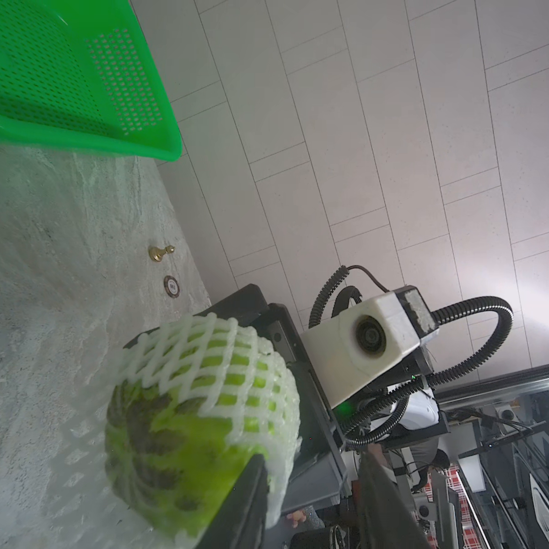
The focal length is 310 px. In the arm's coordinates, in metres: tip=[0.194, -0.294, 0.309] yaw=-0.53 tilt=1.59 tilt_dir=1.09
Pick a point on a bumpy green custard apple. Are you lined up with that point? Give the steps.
Bumpy green custard apple: at (164, 442)
Where the gripper would land, going straight down: (218, 489)
Gap right in the image ≈ -0.017 m
Gap up in the image ≈ 0.007 m
Image right, in the arm's axes = (cos(yaw), sin(yaw)) = (cos(-0.53), sin(-0.53)) = (0.863, -0.506)
Image up, in the arm's axes = (-sin(yaw), cos(yaw)) = (0.506, 0.863)
Move = gap right * image right + gap up * image up = -0.017 * (0.863, -0.506) + 0.007 * (0.506, 0.863) = (-0.011, 0.015) m
Goal = tip + move = (0.194, -0.294) + (-0.011, 0.015) = (0.183, -0.279) m
Distance to move = sqrt((-0.011)^2 + 0.015^2) = 0.019 m
Lined up (within 0.02 m)? 0.019 < 0.02, so yes
